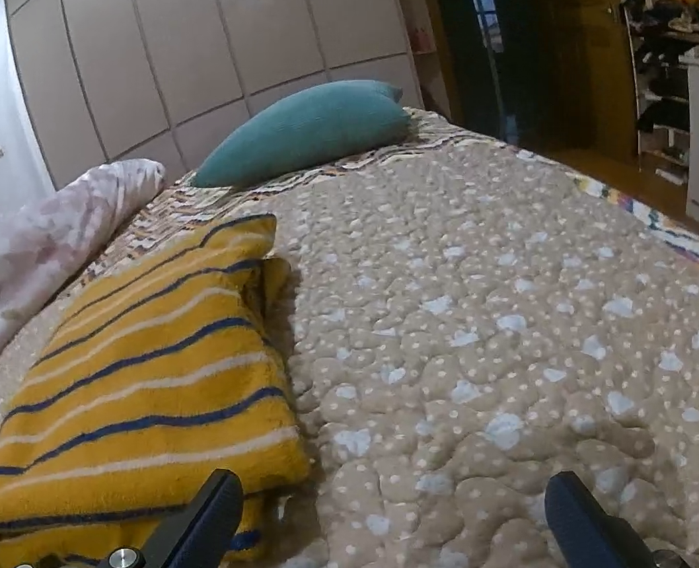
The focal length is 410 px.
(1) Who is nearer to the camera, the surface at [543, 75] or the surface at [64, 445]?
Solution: The surface at [64, 445].
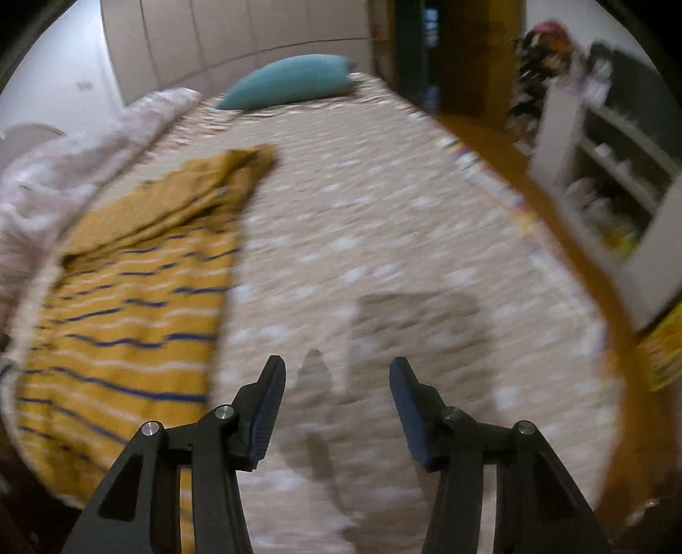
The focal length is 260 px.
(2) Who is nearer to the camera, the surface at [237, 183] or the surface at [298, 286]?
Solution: The surface at [298, 286].
